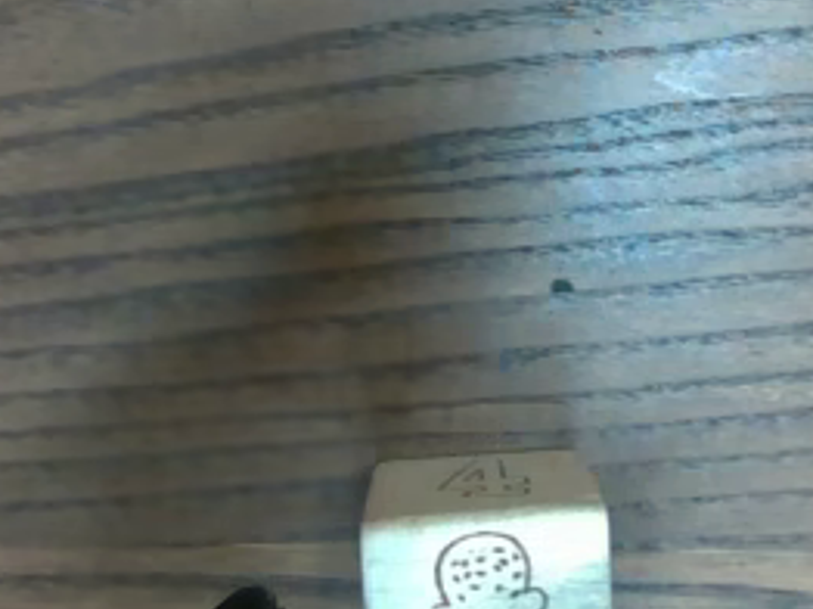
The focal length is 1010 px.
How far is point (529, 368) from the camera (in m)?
0.151
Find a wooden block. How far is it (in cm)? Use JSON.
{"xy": [482, 523], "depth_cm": 12.1}
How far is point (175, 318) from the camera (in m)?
0.145
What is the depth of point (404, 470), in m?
0.143
